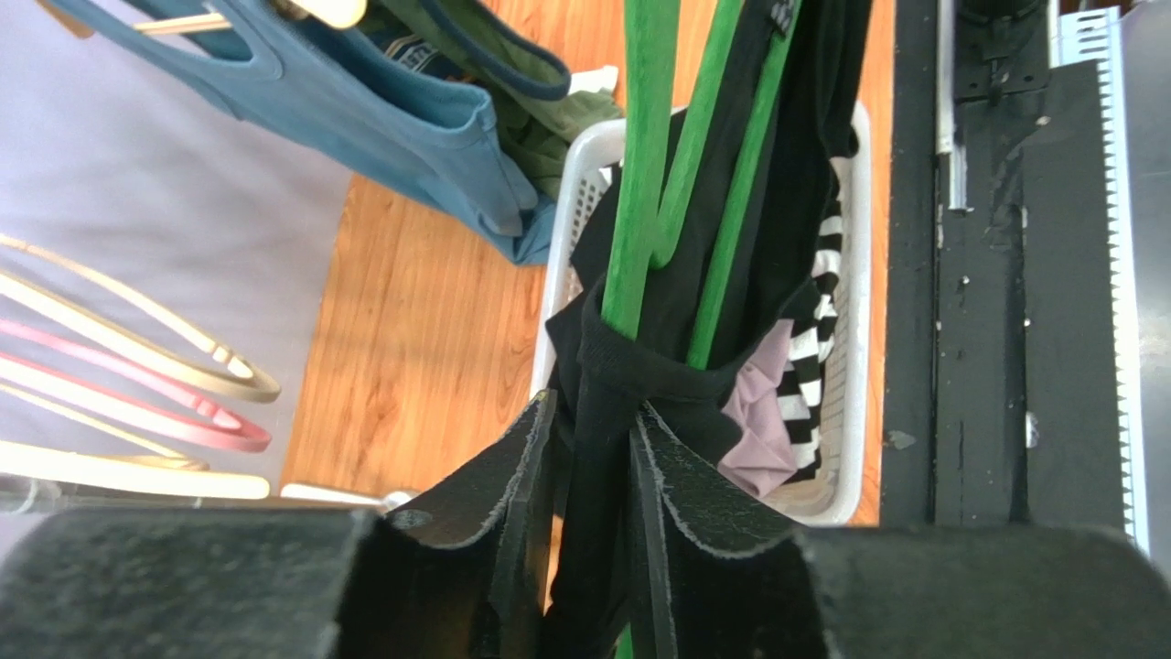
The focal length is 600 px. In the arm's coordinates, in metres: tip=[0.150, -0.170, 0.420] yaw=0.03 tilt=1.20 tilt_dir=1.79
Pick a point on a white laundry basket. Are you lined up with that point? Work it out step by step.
White laundry basket: pixel (819, 502)
Going straight down, the gripper lands at: (800, 478)
Offset right in the image ≈ 0.017 m
Offset up in the image ≈ -0.019 m
Image right, in the arm's axes = (cos(yaw), sin(yaw)) = (cos(0.03), sin(0.03)) = (1.000, 0.030)
Image up, in the arm's axes = (-sin(yaw), cos(yaw)) = (-0.030, 1.000)
Move = offset right × image right + offset up × image up = 0.017 × (1.000, 0.030) + (-0.019) × (-0.030, 1.000) = (0.018, -0.018) m
New position = tip + move = (0.150, -0.170) + (0.018, -0.018) = (0.168, -0.188) m
Distance to move = √(0.018² + (-0.018)²) = 0.025 m
Lined up (within 0.02 m)? 0.025 ≥ 0.02, so no
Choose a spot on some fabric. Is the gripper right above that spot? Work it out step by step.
Fabric: pixel (298, 76)
Going straight down, the gripper lands at: (800, 478)
Offset right in the image ≈ -0.260 m
Offset up in the image ≈ 0.255 m
Image right, in the arm's axes = (cos(yaw), sin(yaw)) = (cos(0.03), sin(0.03)) = (1.000, 0.030)
Image up, in the arm's axes = (-sin(yaw), cos(yaw)) = (-0.030, 1.000)
Move = offset right × image right + offset up × image up = -0.260 × (1.000, 0.030) + 0.255 × (-0.030, 1.000) = (-0.268, 0.247) m
New position = tip + move = (0.150, -0.170) + (-0.268, 0.247) = (-0.118, 0.077) m
Distance to move = √((-0.268)² + 0.247²) = 0.364 m
Lined up (within 0.02 m)? 0.364 ≥ 0.02, so no
